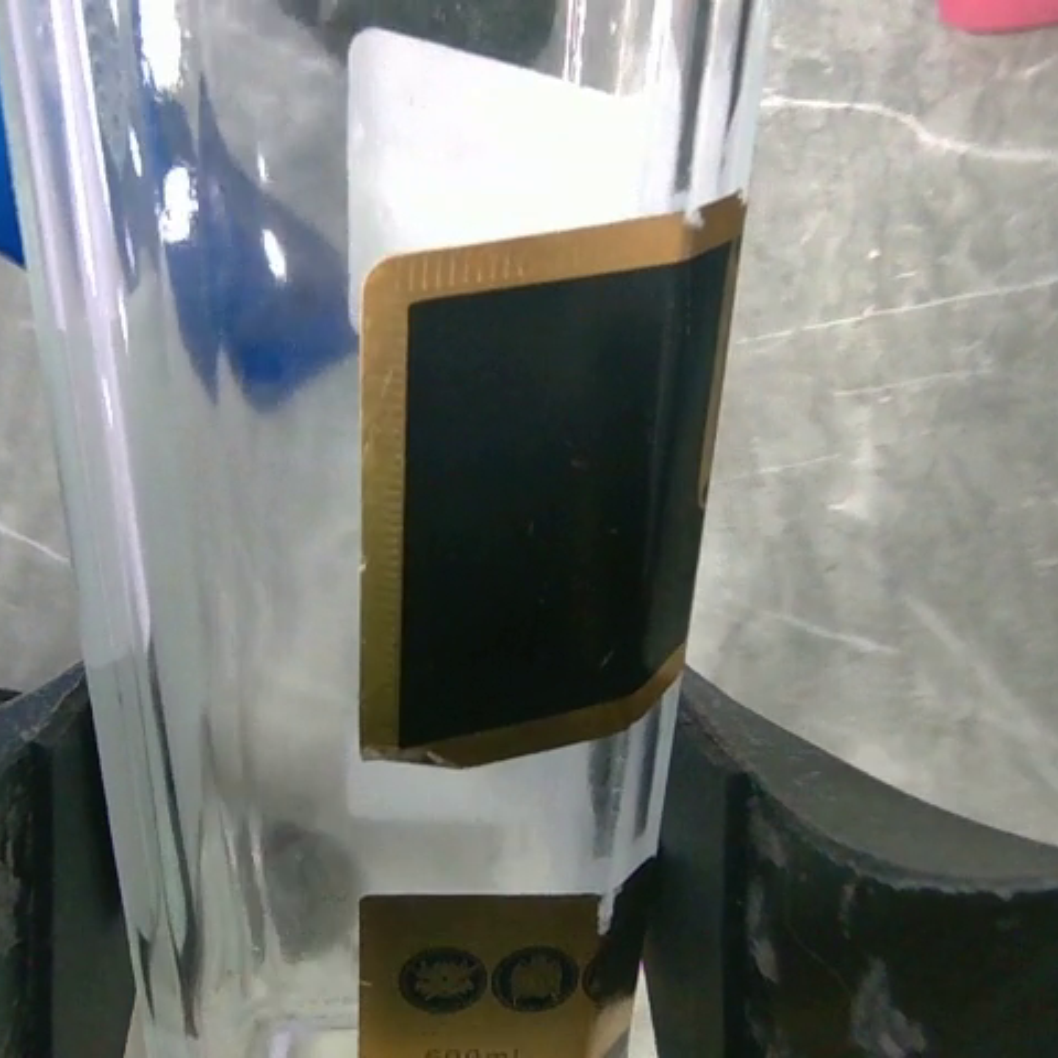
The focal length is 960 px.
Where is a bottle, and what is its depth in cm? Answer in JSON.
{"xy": [384, 203], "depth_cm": 7.6}
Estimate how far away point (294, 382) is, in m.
0.081
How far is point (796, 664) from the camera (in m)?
0.247
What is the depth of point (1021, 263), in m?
0.247
